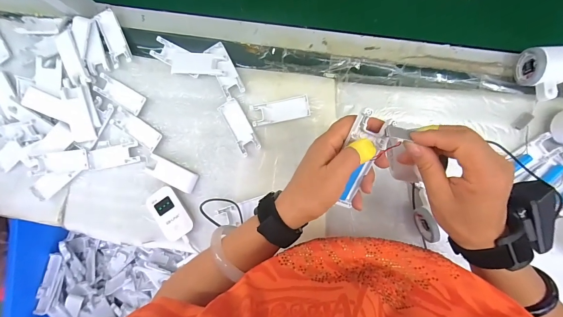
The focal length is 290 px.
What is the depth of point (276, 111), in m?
0.516
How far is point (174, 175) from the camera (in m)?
0.545
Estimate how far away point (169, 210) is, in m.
0.537
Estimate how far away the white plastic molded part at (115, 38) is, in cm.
56.2
